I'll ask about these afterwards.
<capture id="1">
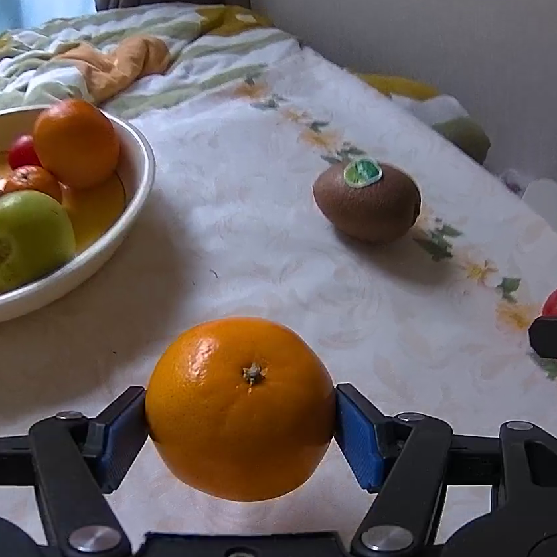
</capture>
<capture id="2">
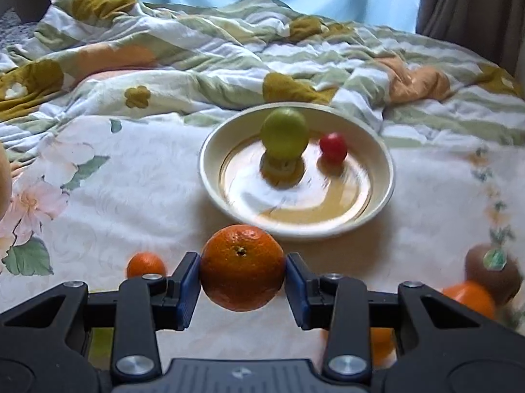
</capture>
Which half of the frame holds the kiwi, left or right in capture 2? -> right
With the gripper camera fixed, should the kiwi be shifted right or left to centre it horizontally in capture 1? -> left
